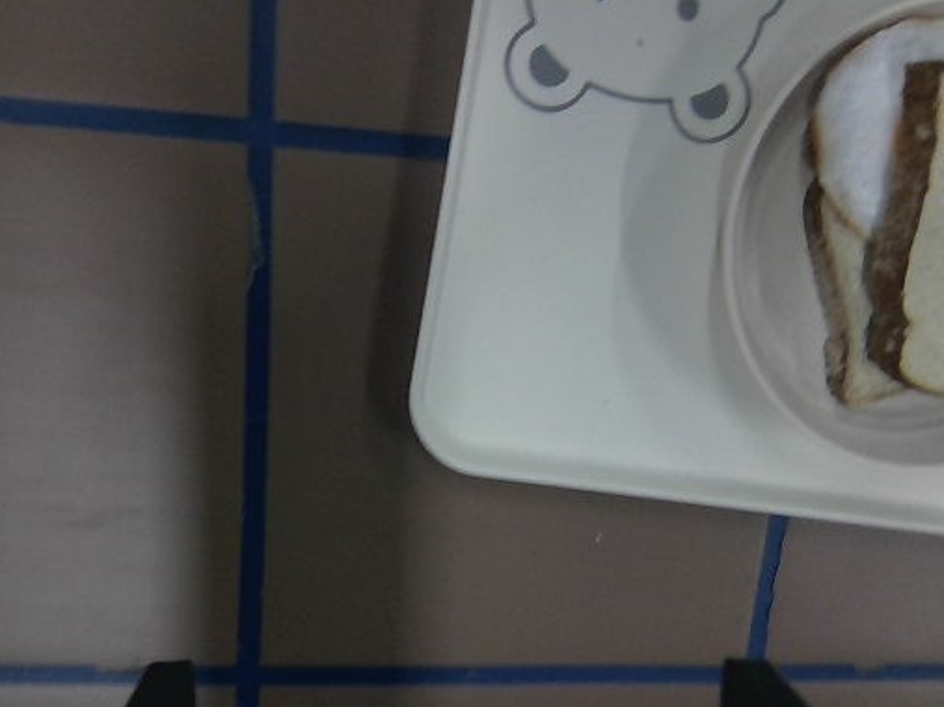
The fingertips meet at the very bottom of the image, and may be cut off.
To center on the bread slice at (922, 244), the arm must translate right.
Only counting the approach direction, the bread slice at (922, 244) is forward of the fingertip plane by 0.18 m.
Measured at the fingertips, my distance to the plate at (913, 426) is 0.33 m.
